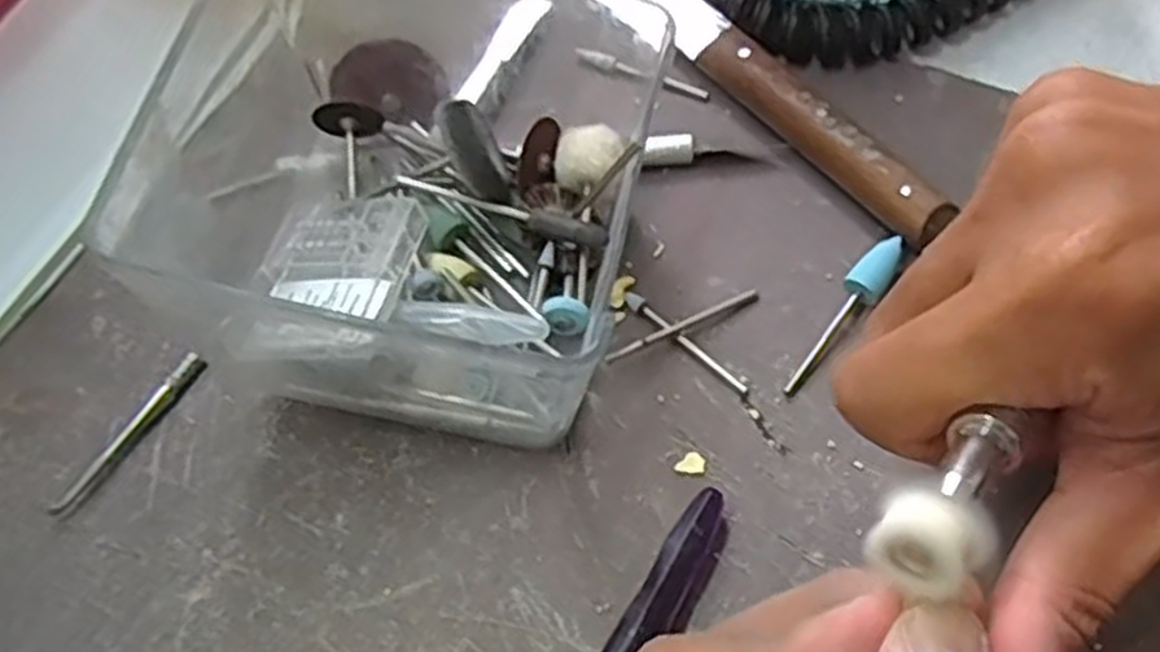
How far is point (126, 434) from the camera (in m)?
0.24
